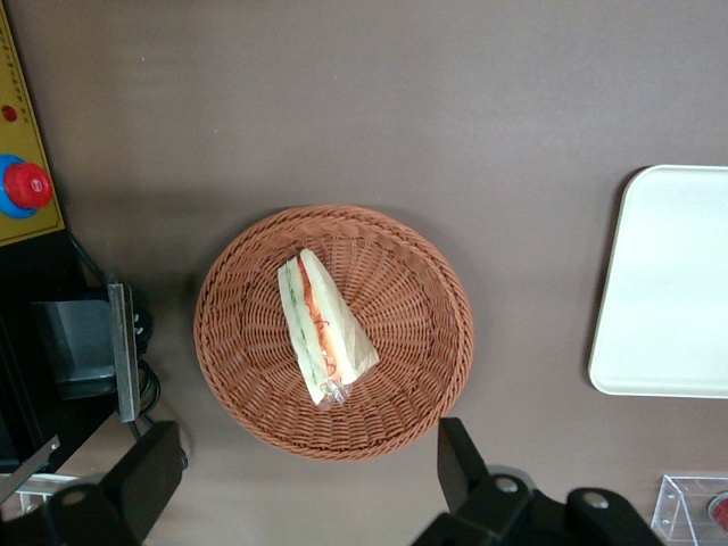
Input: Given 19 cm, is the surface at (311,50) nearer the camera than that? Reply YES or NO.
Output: NO
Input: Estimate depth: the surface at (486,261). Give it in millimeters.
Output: 486 mm
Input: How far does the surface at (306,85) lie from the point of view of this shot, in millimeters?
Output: 436 mm
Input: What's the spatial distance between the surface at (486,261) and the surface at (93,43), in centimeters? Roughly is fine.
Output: 45 cm
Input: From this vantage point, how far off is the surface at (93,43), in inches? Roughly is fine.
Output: 17 in
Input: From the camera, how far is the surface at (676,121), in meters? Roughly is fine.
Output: 0.44 m
